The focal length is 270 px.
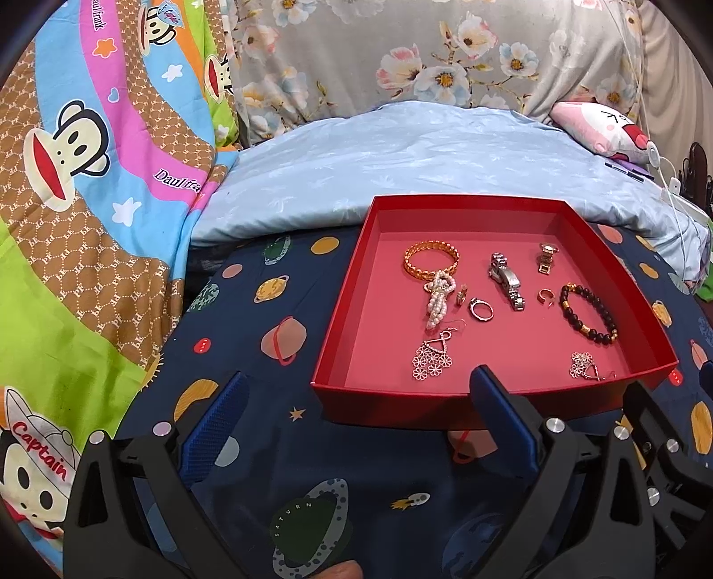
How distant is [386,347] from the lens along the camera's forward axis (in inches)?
7.88

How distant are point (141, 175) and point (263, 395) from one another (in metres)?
0.474

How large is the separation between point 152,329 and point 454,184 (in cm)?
43.8

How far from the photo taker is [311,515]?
4.49 inches

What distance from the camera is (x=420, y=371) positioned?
0.179m

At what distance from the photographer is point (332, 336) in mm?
160

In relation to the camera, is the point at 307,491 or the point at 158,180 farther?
the point at 158,180

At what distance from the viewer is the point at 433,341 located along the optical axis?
0.196m

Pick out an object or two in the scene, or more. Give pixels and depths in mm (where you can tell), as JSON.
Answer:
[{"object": "pale blue duvet", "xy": [401, 169], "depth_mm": 405}, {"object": "dark beaded bracelet", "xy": [589, 314]}, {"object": "plain ring", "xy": [481, 308]}, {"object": "smaller gold watch", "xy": [546, 257], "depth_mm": 234}, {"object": "shallow red box", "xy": [392, 401], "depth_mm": 124}, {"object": "silver wristwatch", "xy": [506, 279], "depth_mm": 219}]

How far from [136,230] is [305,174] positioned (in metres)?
0.306

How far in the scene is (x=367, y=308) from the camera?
234 mm

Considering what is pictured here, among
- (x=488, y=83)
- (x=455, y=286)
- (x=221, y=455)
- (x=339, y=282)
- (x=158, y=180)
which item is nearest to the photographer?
(x=221, y=455)

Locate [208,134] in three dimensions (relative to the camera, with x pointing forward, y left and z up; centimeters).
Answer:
(54.1, 37.6, 39.5)

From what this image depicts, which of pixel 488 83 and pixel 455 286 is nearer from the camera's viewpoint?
pixel 455 286

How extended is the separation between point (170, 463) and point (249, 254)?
33.5cm

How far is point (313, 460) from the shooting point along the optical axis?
0.142m

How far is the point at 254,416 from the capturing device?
0.170 meters

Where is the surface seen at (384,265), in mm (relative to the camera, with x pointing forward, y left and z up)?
(277, -28, 25)
